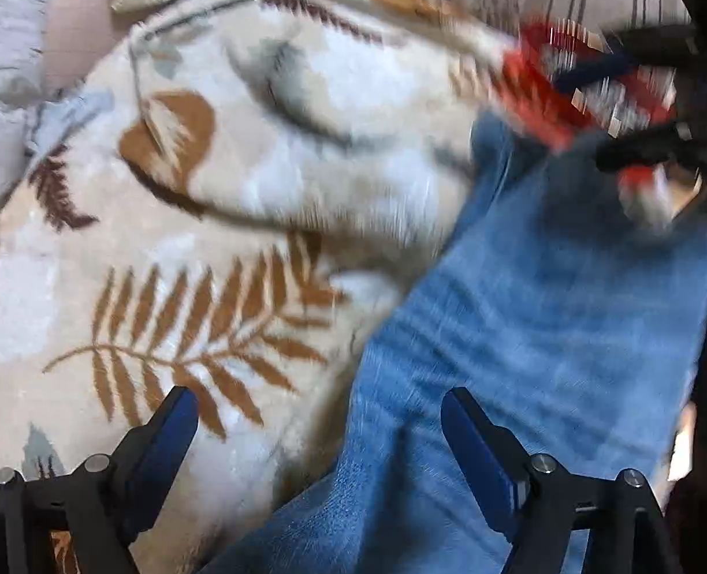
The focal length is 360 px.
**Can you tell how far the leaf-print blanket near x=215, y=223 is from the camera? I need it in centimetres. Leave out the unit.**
20.7

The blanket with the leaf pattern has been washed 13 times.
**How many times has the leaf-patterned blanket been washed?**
13 times

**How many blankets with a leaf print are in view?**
There is one blanket with a leaf print.

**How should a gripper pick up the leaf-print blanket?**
Pinch a loose fold, lift gently

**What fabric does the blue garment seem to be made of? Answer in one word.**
Denim

